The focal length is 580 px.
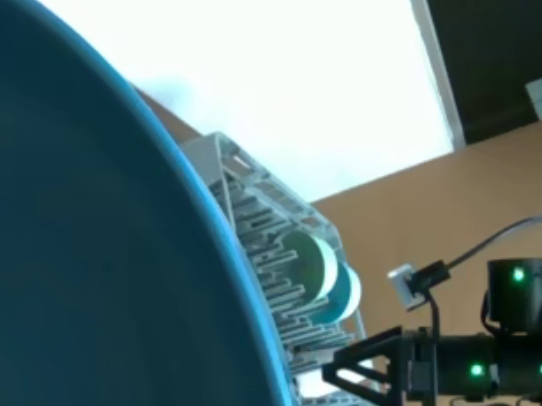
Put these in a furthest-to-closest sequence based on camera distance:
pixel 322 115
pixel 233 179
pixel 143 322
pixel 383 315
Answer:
pixel 383 315 → pixel 322 115 → pixel 233 179 → pixel 143 322

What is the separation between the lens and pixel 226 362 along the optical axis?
0.106 m

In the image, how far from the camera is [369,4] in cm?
74.4

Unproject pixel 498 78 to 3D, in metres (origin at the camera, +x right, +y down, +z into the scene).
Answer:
(0.435, -0.236, 1.086)

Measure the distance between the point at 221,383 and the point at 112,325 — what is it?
29 mm

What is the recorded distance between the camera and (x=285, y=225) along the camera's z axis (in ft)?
2.870

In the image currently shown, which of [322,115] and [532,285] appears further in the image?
[322,115]

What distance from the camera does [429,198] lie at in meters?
1.182

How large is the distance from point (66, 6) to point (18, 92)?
0.561 metres

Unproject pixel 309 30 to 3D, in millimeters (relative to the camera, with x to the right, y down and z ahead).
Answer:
(52, -223, 763)

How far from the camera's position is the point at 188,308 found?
0.110 metres

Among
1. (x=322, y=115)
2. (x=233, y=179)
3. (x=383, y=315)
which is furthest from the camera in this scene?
(x=383, y=315)

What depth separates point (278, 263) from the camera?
85.5 centimetres

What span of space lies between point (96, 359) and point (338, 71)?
787 mm

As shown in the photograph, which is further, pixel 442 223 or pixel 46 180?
pixel 442 223

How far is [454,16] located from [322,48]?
255 millimetres

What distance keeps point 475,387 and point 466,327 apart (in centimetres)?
63.3

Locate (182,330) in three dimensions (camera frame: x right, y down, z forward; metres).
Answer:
(-0.017, 0.025, 0.111)

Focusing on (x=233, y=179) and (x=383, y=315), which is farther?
(x=383, y=315)

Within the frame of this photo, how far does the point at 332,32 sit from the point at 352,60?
3.19 inches

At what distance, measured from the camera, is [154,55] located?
28.76 inches

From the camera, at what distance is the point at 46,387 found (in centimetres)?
12.8

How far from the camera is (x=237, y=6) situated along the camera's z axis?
69.0 cm
